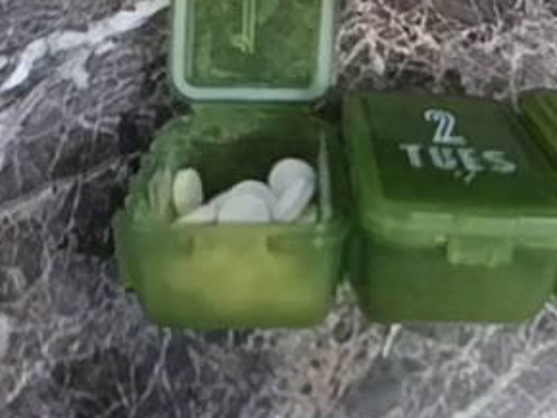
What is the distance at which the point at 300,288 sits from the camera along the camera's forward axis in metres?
0.082

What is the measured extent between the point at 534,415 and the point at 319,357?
4.6 cm

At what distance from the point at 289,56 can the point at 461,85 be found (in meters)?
0.044

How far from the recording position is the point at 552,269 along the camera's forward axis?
0.255ft

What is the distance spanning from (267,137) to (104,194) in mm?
34

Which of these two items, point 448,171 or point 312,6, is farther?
point 312,6

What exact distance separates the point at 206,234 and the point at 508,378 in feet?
0.237

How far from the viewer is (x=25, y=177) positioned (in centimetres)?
11.4

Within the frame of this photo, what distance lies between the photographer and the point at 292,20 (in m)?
0.105

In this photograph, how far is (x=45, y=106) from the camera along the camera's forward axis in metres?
0.118

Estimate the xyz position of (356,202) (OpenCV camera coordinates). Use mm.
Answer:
(10, -1, 82)

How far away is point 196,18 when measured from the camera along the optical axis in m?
0.105

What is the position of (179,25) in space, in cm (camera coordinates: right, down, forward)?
(-1.7, -3.0, 10.6)

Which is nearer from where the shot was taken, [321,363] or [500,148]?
[500,148]

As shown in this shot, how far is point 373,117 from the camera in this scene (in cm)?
10.0

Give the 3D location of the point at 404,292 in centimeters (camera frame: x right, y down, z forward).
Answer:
(1.6, 1.0, 8.1)

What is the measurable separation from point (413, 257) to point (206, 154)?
0.036 metres

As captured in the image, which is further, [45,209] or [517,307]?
[45,209]

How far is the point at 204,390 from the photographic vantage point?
4.37 inches

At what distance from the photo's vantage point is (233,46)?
106 mm

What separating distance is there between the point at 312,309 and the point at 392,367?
0.040 m
